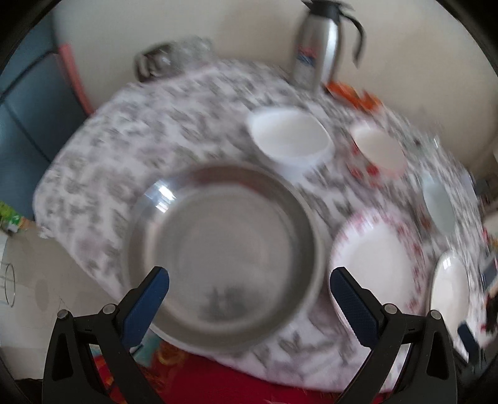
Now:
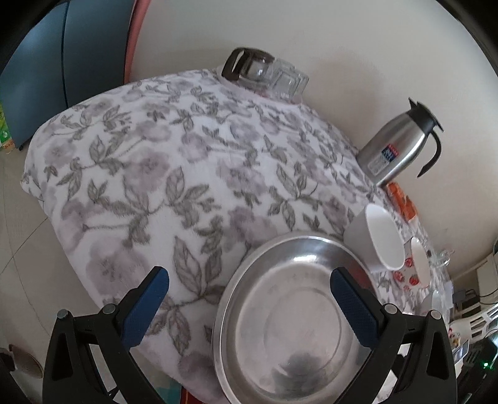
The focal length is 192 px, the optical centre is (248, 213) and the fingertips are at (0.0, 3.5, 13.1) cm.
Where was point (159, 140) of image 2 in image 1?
[101, 157]
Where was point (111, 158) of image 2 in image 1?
[78, 185]
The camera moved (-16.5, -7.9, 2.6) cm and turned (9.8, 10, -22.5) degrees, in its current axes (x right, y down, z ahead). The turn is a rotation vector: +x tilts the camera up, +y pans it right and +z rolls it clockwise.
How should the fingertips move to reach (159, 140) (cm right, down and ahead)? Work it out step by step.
Same point in image 1: (101, 157)
Lens distortion: too large to triangulate
Depth by eye ≈ 24.2 cm
Right of the camera ≈ -12.8 cm
Down from the camera ≈ -10.7 cm
From the fingertips = (right, down, depth) − fingertips = (-12.8, -10.7, 24.2) − (0.0, 3.5, 13.1) = (-12.8, -14.2, 11.1) cm
If I closed now, would that point be between the fingertips? no
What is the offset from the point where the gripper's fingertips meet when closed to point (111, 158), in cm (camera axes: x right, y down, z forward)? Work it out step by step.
Same point in image 1: (78, 185)
Lens distortion: too large to triangulate
Depth by eye ≈ 19.9 cm
Right of the camera ≈ -18.1 cm
Down from the camera ≈ -7.4 cm
From the fingertips = (right, down, depth) − fingertips = (-18.1, -7.4, 19.9) − (0.0, 3.5, 13.1) = (-18.1, -10.9, 6.8) cm
If I closed now, would that point be between the fingertips? no
